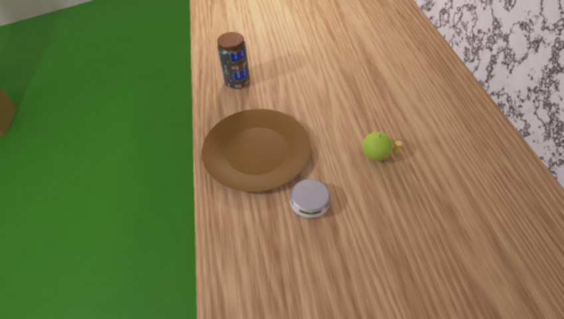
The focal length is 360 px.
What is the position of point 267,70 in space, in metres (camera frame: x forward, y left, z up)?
(1.100, 0.043, 0.269)

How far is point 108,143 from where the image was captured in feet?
7.109

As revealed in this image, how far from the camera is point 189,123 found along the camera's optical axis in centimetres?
225.3

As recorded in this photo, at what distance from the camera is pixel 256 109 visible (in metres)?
0.969

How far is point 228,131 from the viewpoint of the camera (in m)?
0.935

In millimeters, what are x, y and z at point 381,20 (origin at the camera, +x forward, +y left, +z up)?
(1254, -343, 481)

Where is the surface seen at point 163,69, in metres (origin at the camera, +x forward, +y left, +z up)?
(2.600, 0.850, 0.645)

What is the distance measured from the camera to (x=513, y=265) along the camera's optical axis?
0.702 m

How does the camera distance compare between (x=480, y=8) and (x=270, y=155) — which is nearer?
(x=270, y=155)

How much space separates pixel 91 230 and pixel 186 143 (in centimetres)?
68.1

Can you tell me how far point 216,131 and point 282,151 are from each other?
17.9 cm

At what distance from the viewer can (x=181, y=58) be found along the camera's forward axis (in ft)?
8.766

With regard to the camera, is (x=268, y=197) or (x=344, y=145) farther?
(x=344, y=145)

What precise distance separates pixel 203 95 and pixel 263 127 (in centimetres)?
22.1

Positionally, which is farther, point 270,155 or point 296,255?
point 270,155

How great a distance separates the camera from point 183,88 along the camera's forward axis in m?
2.460

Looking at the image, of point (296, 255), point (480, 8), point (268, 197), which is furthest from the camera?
point (480, 8)

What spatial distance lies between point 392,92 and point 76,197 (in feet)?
5.647

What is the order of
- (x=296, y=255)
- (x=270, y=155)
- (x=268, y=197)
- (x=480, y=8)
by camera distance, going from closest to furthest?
(x=296, y=255) < (x=268, y=197) < (x=270, y=155) < (x=480, y=8)

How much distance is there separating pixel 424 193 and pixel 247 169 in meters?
0.407

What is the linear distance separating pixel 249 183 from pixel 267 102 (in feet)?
0.927

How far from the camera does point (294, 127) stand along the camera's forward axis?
92.9 centimetres

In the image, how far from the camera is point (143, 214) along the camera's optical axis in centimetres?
185.3
